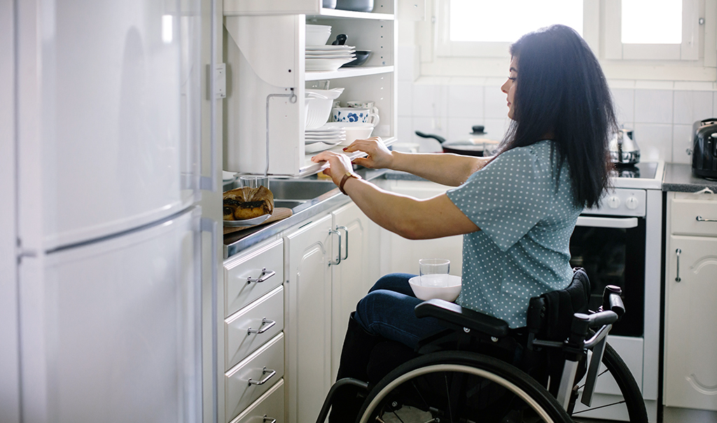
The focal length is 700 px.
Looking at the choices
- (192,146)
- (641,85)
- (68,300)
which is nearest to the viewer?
(68,300)

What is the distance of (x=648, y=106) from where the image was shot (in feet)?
10.3

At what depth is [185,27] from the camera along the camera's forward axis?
1.33 meters

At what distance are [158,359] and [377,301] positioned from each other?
55cm

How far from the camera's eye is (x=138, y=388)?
1273 millimetres

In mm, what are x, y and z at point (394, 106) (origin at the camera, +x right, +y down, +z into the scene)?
(130, -381, 2547)

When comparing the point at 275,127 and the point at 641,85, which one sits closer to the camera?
the point at 275,127

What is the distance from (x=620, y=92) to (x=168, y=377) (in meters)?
2.52

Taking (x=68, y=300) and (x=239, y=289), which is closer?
(x=68, y=300)

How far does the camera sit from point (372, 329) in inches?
66.3

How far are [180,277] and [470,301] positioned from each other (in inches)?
24.7

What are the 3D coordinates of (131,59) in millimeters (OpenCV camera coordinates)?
(-373, -251, 1160)

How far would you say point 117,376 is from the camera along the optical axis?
1217 mm

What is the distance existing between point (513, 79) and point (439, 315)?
54 cm

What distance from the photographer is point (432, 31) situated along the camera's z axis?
3439 millimetres

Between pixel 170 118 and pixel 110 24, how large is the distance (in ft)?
0.74

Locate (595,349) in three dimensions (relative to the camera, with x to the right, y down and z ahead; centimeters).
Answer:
(52, 30, 155)

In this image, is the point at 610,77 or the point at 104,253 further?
the point at 610,77

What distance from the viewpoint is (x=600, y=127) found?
58.8 inches

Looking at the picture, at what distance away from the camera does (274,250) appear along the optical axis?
1805mm

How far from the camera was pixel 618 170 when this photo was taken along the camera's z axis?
9.20ft

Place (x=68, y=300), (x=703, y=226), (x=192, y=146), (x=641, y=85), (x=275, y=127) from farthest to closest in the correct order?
(x=641, y=85) → (x=703, y=226) → (x=275, y=127) → (x=192, y=146) → (x=68, y=300)

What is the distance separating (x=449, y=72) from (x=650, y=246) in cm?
134
